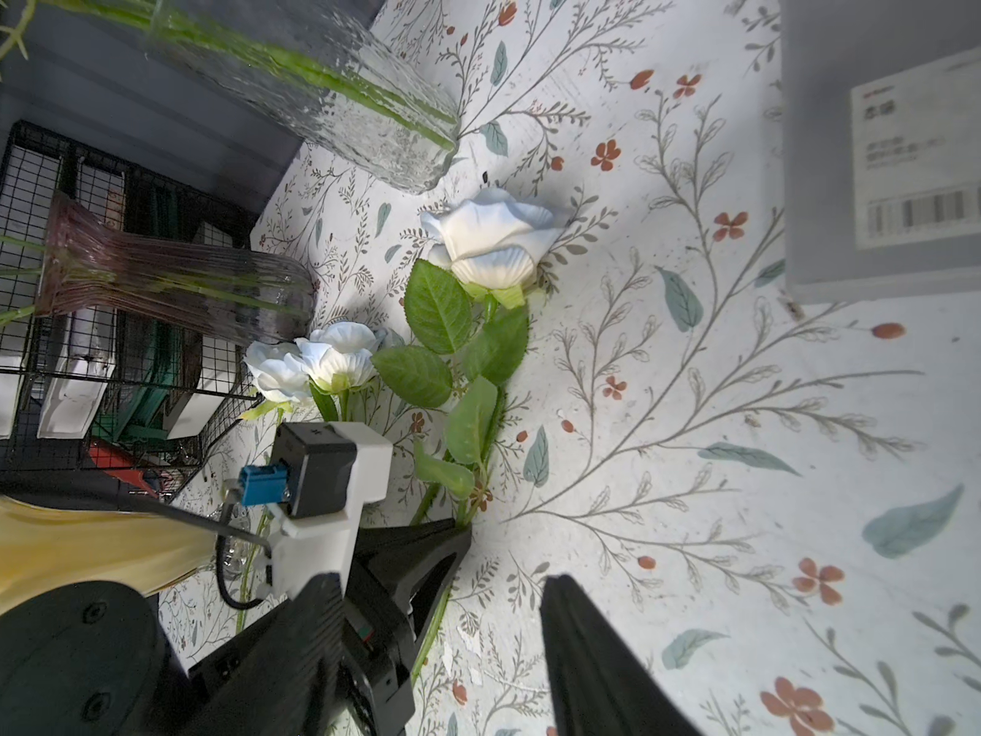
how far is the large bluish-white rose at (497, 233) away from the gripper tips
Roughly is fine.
About 17 centimeters straight-line.

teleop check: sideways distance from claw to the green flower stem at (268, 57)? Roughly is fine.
10 centimeters to the left, more or less.

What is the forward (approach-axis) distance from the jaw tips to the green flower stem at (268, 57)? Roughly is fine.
21 centimeters or so.

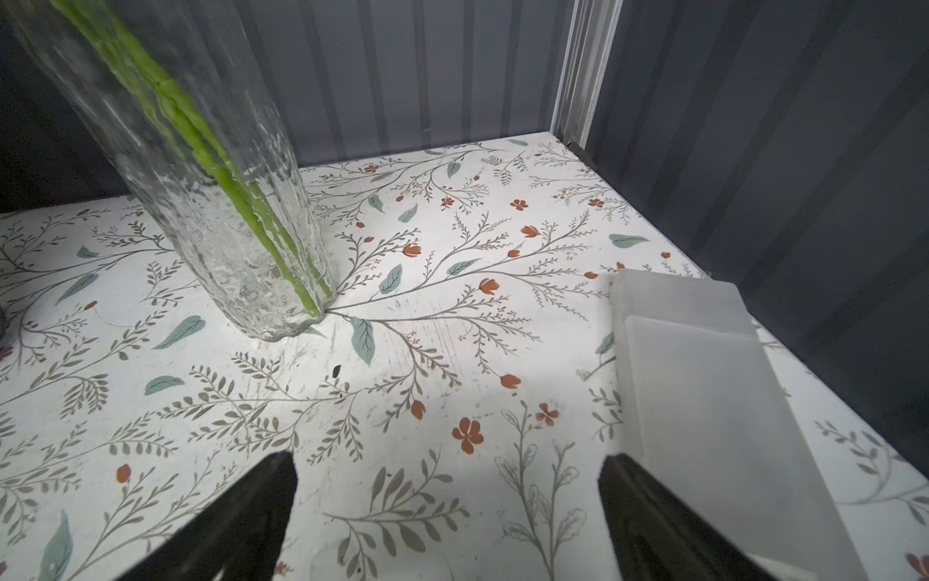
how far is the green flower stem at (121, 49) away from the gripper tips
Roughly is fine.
About 17 centimeters straight-line.

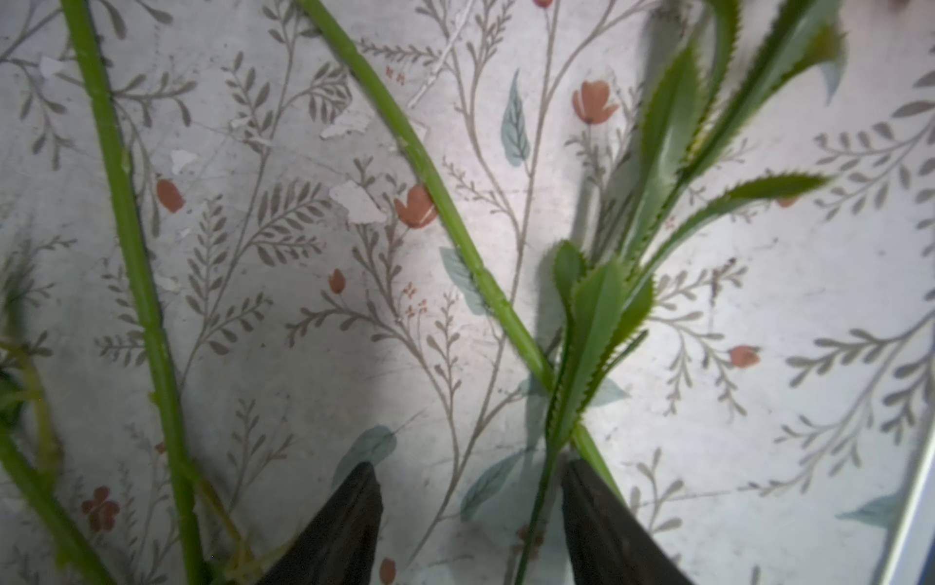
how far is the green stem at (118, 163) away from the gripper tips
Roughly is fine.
About 14 centimeters straight-line.

